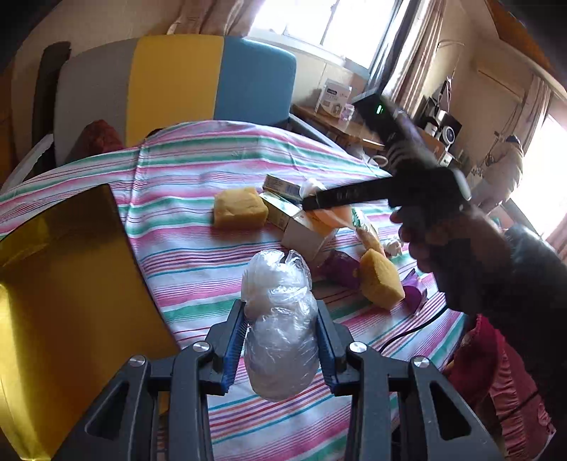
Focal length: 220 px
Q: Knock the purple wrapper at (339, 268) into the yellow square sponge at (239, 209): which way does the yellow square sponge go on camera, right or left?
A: left
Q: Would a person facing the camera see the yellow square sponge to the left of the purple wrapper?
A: no
